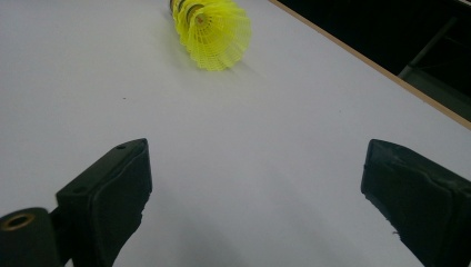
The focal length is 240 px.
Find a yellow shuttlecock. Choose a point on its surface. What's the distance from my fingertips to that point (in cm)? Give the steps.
Where the fingertips would meet: at (254, 147), depth ≈ 11.2 cm
Yellow shuttlecock: at (211, 21), depth ≈ 24.0 cm
Ahead = object depth − fingertip depth = 24.0 − 11.2 = 12.8 cm
Right of the fingertips ≈ -3.2 cm
Down from the fingertips ≈ -11.8 cm
Distance = √(ahead² + right² + down²) = √(12.8² + (-3.2)² + (-11.8)²) = 17.7 cm
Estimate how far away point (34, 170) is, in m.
0.129
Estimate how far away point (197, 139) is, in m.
0.177
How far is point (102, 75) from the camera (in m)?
0.195
